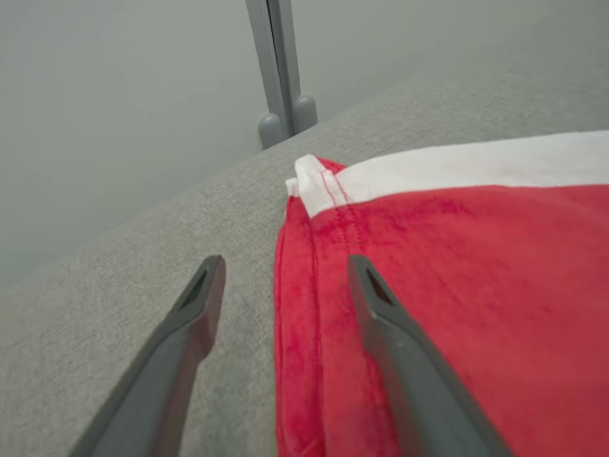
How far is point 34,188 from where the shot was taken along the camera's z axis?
1.140 feet

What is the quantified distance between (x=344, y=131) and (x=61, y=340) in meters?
0.203

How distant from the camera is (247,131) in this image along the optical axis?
0.479 meters

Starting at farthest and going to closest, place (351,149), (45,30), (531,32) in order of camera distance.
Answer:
(531,32) > (45,30) > (351,149)

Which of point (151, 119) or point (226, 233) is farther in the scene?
point (151, 119)

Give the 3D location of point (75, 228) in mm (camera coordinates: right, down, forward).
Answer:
(-307, -1, 398)

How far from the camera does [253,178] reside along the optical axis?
0.195 metres

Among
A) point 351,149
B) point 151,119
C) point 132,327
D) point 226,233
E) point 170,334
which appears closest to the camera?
point 170,334

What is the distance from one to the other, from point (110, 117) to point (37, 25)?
105mm

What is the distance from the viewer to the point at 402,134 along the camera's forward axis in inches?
8.01

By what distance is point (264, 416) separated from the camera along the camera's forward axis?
0.096m

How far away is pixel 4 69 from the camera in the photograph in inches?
11.08

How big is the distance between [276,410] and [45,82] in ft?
1.291

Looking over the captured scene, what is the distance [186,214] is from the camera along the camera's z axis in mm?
180

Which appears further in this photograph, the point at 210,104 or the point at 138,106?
the point at 210,104

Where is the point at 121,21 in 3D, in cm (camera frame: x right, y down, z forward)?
(-18.7, -21.1, 30.9)

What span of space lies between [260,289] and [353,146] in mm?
116

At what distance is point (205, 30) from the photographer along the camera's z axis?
1.170 ft

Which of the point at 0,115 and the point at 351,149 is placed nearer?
the point at 351,149

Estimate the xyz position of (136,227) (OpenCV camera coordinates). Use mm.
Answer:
(-100, -1, 180)

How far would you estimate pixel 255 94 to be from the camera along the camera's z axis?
0.445 metres

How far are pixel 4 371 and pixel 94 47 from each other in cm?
32.3
